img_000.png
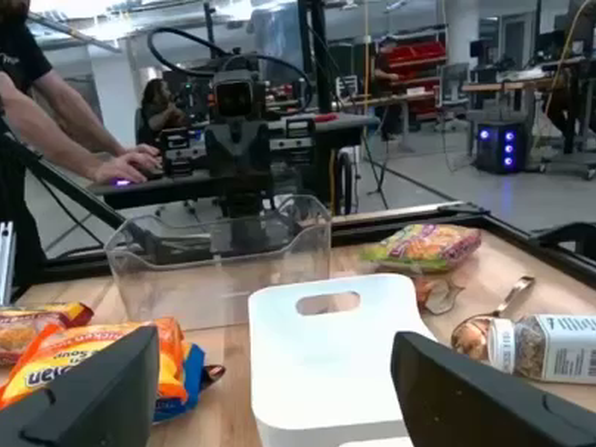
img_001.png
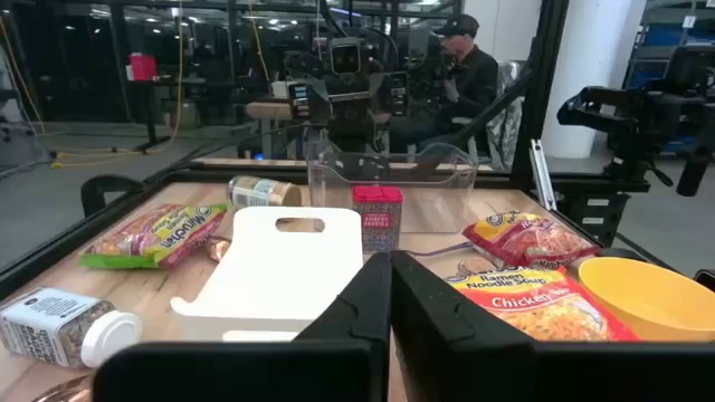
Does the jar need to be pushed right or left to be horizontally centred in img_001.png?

right

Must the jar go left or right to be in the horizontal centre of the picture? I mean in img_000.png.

left

